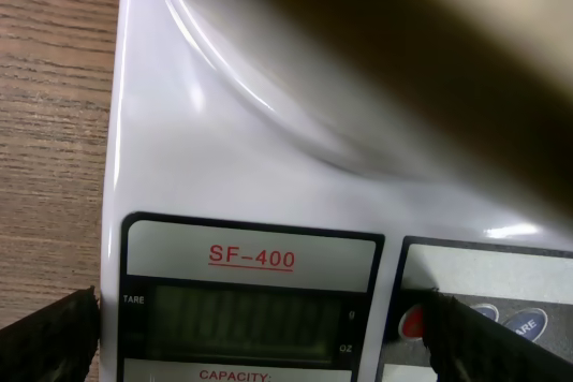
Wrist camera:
Question: Distance the end effector must still advance to come level with the scale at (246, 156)?
Answer: 0.5 inches

Question: If the end effector should aim straight at the scale, what in-plane move is needed?
Answer: left: 0.2 inches, up: 1.6 inches

Question: fingertips—the grey display distance?
Answer: 0.3 inches

